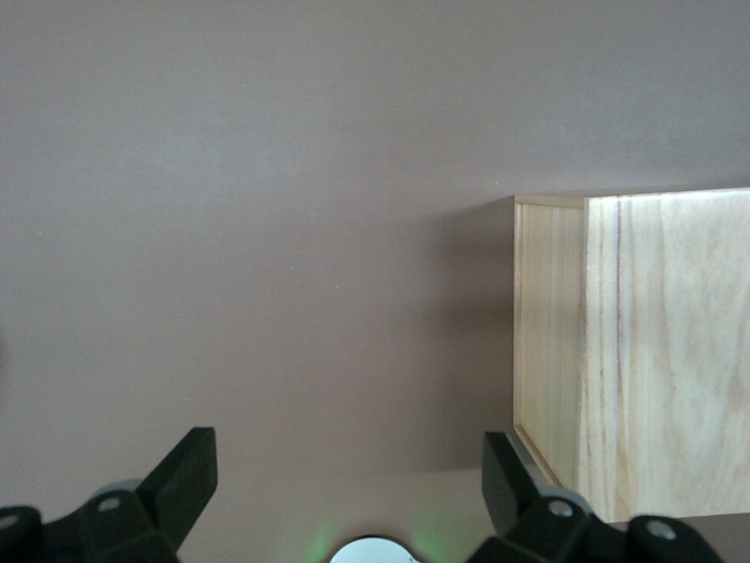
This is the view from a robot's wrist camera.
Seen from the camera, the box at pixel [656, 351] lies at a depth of 17 inches.
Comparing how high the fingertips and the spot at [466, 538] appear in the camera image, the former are higher.
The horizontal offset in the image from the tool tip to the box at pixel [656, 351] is 11 inches right.
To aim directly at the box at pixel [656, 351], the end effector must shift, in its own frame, down.
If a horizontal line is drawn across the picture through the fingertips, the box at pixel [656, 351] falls above it.
